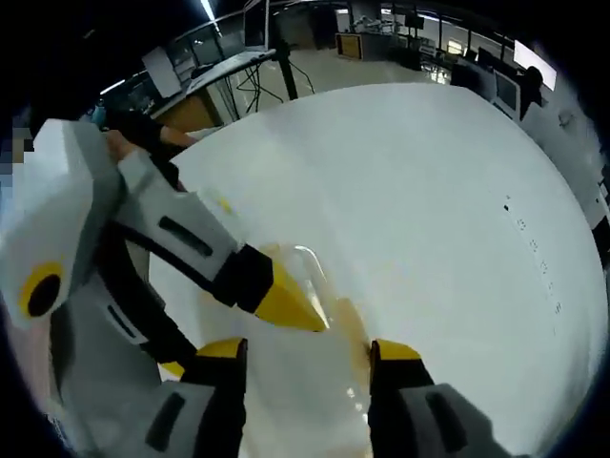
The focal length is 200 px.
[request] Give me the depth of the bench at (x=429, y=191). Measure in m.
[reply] approximately 0.236 m
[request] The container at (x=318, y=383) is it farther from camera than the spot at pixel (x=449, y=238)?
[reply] no
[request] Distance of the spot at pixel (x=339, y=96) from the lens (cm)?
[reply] approximately 40.8 cm
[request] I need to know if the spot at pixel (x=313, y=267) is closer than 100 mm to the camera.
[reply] no
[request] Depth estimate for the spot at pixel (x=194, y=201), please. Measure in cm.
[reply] approximately 6.6 cm
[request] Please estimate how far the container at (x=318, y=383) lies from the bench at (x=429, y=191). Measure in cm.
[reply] approximately 27.4 cm
